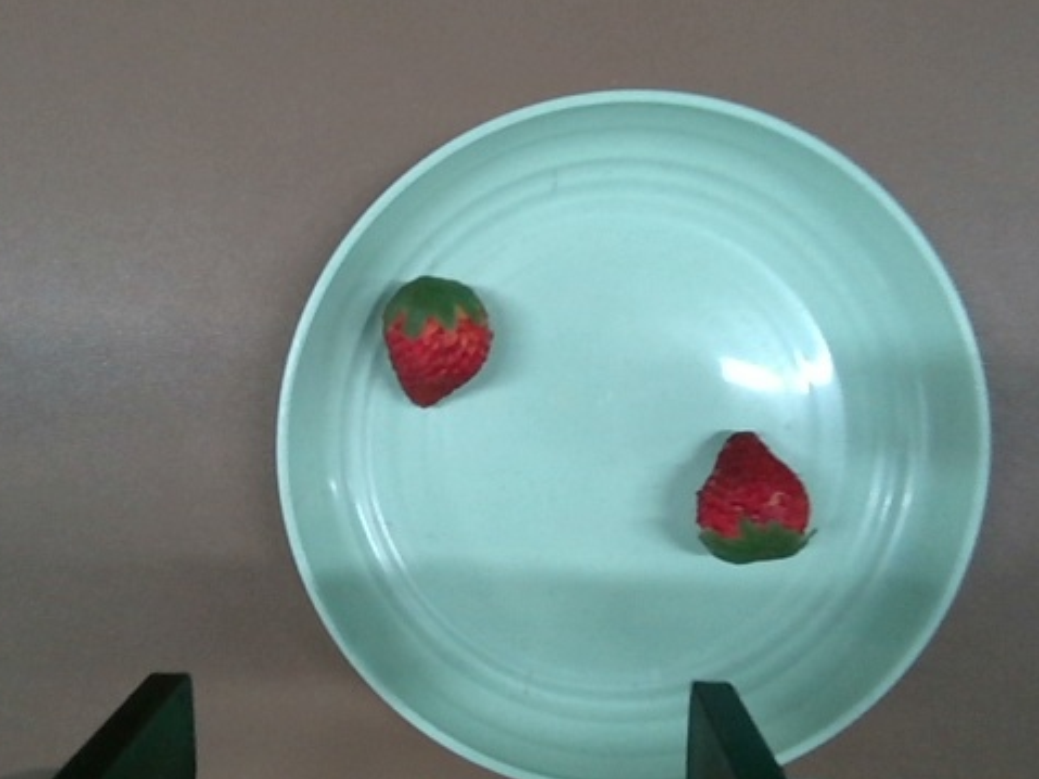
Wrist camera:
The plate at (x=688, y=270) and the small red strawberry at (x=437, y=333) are 8.0 centimeters apart.
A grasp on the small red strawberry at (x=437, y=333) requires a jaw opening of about 2.9 centimeters.
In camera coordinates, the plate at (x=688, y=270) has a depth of 25.0 centimeters.
